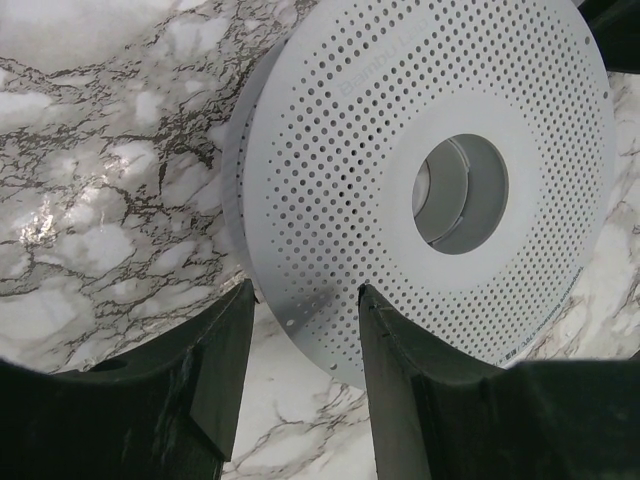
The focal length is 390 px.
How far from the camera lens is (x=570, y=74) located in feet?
0.601

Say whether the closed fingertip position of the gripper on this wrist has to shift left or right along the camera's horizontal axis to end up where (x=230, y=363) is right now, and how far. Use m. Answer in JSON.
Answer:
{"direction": "left", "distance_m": 0.020}

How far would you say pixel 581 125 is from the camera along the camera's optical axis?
0.635 feet

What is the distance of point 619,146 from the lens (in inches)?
11.97

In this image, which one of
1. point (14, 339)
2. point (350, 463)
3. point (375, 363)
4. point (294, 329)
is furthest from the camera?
point (350, 463)

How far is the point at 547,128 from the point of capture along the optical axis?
187 mm

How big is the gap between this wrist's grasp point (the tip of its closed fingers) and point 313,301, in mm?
12

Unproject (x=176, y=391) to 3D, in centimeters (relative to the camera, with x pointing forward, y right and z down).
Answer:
(7.2, -2.7, 2.7)

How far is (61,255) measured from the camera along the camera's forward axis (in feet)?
0.595

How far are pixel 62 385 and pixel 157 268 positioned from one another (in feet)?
0.545

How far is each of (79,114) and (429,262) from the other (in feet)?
0.559

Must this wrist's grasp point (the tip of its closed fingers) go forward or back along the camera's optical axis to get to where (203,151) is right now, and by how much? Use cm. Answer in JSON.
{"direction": "forward", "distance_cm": 4.5}

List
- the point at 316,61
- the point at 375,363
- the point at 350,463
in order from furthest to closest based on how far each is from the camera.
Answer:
the point at 350,463 > the point at 316,61 > the point at 375,363

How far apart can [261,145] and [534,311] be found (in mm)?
170

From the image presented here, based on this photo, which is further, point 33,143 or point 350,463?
point 350,463

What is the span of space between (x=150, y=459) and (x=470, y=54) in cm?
17.5

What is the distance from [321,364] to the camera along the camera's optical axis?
16.8 cm

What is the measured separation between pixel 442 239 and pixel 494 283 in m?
0.034

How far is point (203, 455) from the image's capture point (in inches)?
3.44

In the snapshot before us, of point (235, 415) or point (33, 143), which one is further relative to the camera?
point (33, 143)

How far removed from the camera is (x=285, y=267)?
15.2 centimetres

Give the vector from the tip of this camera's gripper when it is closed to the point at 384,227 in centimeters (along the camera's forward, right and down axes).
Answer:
(1.7, 3.2, -2.6)

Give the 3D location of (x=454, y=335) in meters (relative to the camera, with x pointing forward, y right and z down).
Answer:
(0.194, 0.065, 0.045)

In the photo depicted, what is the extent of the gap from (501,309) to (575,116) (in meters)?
0.102

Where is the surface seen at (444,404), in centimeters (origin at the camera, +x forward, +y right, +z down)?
(4.8, 1.5, 2.0)

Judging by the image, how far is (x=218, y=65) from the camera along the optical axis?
0.188 meters

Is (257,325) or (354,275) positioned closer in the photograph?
(354,275)
